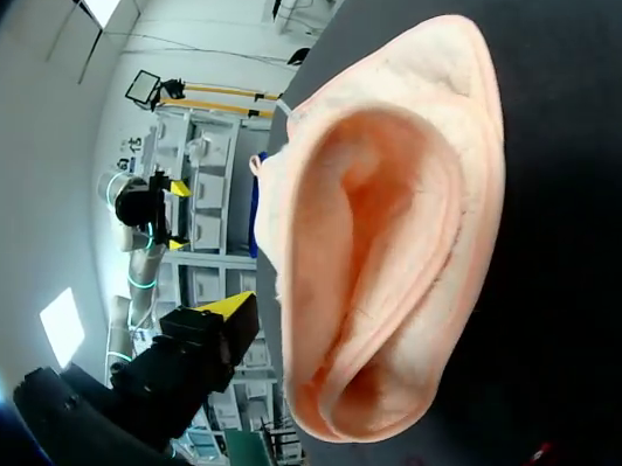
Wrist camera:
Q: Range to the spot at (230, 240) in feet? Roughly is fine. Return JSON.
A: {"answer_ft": 8}
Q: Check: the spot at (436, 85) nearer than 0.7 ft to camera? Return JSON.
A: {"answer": true}
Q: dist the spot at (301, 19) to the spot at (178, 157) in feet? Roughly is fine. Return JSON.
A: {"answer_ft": 6}
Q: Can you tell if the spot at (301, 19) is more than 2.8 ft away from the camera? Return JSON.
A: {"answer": true}
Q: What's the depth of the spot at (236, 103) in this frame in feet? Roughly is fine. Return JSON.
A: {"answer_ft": 7}
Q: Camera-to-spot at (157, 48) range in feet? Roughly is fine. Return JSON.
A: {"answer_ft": 5}
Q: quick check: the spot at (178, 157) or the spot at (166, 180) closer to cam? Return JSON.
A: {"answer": "spot at (166, 180)"}
